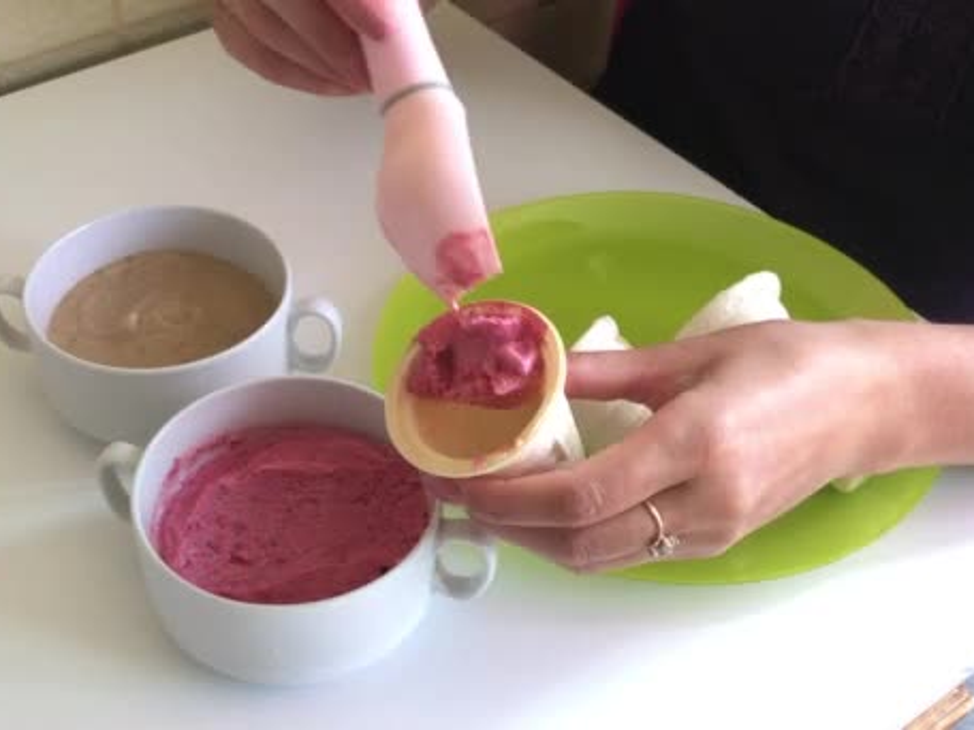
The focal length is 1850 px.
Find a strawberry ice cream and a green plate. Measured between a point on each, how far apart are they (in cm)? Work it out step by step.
Strawberry ice cream: pixel (289, 513), depth ≈ 70.4 cm
Green plate: pixel (652, 304), depth ≈ 85.1 cm
Gap in the image plane ≈ 18.1 cm
Depth gap = 85.1 − 70.4 = 14.7 cm
Straight-line distance = √(gap in the image plane² + depth gap²) = √(18.1² + 14.7²) = 23.3 cm
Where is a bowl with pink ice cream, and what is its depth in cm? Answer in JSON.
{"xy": [287, 530], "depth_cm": 69.6}
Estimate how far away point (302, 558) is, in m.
0.684
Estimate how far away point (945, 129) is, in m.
0.904
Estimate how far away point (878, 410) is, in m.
0.718
